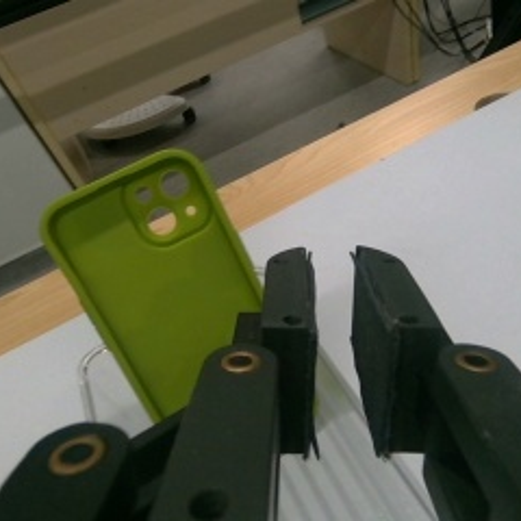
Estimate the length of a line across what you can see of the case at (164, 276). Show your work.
True size ≈ 7.6 cm
Edges: (92, 320), (238, 232)
Size in pixels = √((238 - 92)² + (320 - 232)²) = 170 px
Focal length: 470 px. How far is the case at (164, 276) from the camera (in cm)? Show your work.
Depth = focal length × true size / size in pixels = 470 × 7.6 / 170 = 21.0 cm
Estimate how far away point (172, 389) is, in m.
0.230
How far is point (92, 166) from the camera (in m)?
1.796
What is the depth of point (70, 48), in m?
1.151
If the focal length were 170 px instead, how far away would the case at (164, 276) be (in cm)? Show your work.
Depth = focal length × true size / size in pixels = 170 × 7.6 / 170 = 7.6 cm
